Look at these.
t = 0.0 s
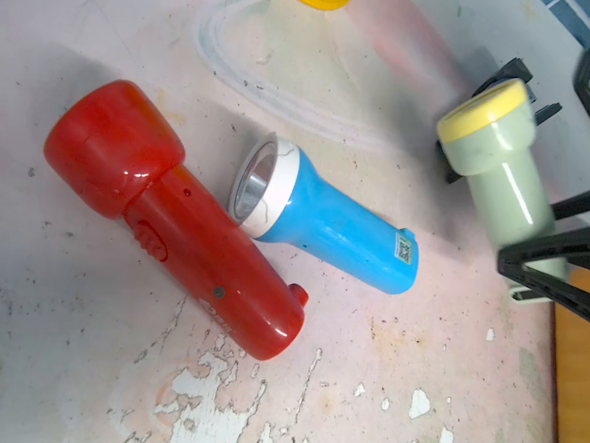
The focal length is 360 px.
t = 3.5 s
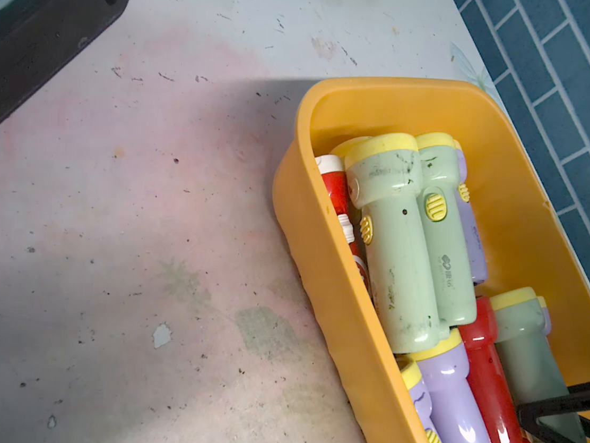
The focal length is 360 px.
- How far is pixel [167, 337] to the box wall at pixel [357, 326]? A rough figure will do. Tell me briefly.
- Straight-line distance, pixel [167, 337] to the box wall at pixel [357, 326]: 10cm.
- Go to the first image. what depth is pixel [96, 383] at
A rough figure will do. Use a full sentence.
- By my estimate, pixel [96, 383] is 15cm from the camera.
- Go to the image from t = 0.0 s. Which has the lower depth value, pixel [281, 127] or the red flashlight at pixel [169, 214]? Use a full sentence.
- Looking at pixel [281, 127] and the red flashlight at pixel [169, 214], what sits nearer the lens is the red flashlight at pixel [169, 214].
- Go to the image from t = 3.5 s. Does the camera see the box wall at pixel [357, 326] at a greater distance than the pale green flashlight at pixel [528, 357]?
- No.
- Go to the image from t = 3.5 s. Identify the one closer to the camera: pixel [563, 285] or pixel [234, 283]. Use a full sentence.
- The nearer to the camera, of pixel [563, 285] and pixel [234, 283], is pixel [234, 283].
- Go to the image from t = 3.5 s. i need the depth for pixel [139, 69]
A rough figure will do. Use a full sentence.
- From the lens, pixel [139, 69] is about 25cm away.
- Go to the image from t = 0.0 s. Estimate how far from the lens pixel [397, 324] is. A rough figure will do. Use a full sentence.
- The range from the camera to pixel [397, 324] is 24cm.
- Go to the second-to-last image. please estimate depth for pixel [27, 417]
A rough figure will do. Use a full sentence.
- The camera depth at pixel [27, 417] is 13cm.
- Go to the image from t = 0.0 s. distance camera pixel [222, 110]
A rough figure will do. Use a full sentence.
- The camera is separated from pixel [222, 110] by 21cm.
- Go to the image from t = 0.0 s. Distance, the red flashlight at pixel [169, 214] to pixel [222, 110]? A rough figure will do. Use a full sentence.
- The red flashlight at pixel [169, 214] and pixel [222, 110] sit about 8cm from each other.
